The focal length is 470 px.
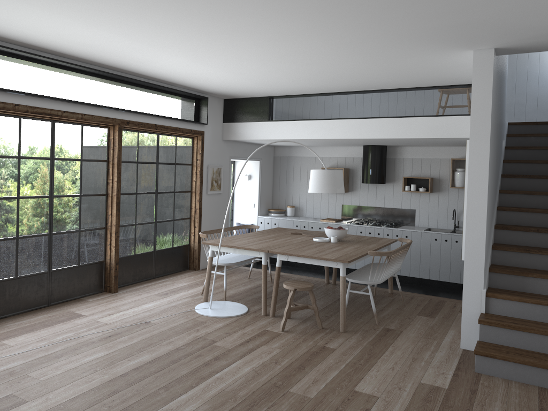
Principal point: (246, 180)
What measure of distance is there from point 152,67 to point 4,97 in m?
1.69

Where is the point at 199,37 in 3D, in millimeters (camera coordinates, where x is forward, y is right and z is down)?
(4325, -437, -1308)

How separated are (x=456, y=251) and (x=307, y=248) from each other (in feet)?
10.4

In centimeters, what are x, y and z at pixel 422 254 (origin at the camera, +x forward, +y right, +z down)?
(767, 286, 121)

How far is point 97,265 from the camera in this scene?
6.05 m

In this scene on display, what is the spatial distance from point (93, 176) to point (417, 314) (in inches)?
169

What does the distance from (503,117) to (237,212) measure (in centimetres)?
508

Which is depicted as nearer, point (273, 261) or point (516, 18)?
point (516, 18)

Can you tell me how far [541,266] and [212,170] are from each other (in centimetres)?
482

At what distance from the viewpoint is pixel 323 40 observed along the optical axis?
4322mm

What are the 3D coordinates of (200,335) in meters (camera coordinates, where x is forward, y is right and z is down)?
(4.67, -0.45, 1.53)

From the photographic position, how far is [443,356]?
170 inches

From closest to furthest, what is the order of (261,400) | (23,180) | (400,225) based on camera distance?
(261,400) → (23,180) → (400,225)

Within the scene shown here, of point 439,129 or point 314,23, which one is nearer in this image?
point 314,23

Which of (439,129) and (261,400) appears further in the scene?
(439,129)

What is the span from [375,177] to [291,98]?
212cm

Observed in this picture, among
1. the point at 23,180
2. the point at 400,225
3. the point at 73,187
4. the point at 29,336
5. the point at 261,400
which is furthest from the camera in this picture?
the point at 400,225

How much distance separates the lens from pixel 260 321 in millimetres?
5143

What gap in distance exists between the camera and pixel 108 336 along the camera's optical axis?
4.56 m

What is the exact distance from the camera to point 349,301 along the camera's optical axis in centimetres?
607

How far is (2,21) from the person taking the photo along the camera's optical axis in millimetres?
4034

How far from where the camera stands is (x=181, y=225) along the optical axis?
747 cm

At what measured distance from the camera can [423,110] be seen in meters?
6.47
